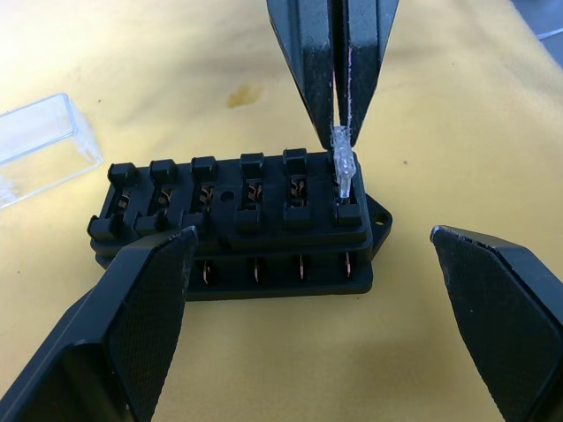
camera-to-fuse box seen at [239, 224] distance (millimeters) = 99
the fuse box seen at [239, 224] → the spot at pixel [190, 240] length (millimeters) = 14
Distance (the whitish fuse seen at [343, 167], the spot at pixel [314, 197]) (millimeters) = 15
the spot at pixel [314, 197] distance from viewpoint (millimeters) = 104
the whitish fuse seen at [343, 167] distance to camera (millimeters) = 93
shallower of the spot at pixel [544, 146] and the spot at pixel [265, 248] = spot at pixel [265, 248]
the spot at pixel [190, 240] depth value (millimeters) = 96
